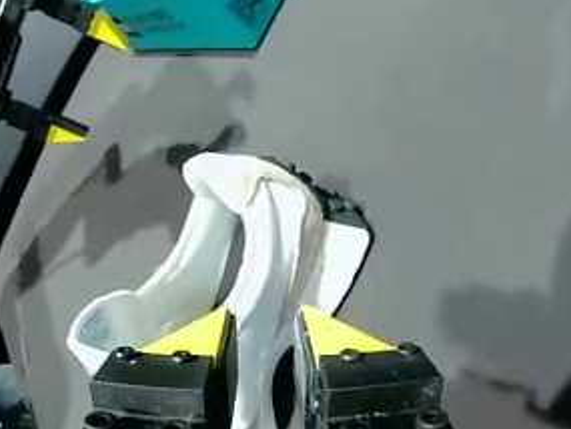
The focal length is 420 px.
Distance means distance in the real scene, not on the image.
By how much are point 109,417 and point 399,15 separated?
360 millimetres

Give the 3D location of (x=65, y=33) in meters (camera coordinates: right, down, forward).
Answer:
(-1.358, -1.082, 2.188)

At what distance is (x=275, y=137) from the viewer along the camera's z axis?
1.250ft

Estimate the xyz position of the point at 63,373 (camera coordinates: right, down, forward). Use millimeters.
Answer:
(-294, 226, 493)

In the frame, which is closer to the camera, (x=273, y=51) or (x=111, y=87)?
(x=273, y=51)

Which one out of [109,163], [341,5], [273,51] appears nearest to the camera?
[341,5]

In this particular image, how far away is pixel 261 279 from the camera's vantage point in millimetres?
227

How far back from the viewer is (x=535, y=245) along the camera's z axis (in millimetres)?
214

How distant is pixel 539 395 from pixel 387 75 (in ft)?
0.84

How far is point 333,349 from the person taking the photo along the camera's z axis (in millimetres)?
96

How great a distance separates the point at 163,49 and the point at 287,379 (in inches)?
20.77

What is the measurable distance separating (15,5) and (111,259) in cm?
33.1

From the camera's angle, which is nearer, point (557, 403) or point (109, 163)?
point (557, 403)

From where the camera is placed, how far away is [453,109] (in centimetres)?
27.5

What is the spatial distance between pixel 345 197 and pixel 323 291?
0.07 meters

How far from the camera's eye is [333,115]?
0.35 m

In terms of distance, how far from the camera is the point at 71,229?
0.61 m

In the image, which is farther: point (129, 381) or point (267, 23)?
point (267, 23)

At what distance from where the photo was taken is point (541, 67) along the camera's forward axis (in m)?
0.24

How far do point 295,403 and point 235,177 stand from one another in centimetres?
16.6

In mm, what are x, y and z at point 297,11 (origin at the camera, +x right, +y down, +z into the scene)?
(15, -219, 424)

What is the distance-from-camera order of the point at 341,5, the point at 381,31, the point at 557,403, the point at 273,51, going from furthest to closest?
1. the point at 273,51
2. the point at 341,5
3. the point at 381,31
4. the point at 557,403

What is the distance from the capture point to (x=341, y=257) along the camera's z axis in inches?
11.10
